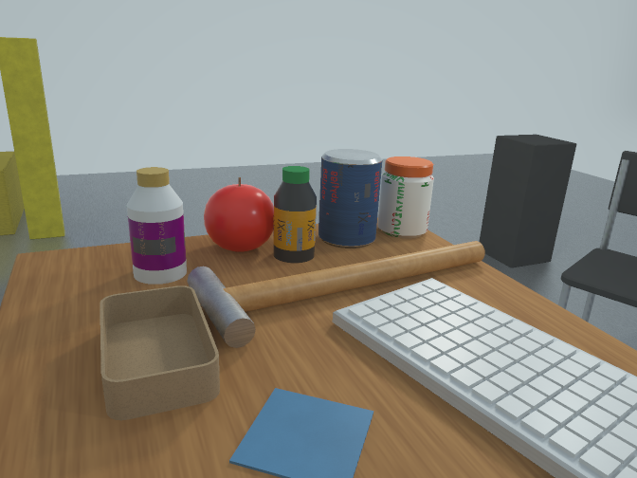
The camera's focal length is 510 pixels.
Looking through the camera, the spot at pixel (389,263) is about 52.8 cm away.
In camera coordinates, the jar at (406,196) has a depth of 64.0 cm.
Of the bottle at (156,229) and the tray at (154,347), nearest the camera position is the tray.
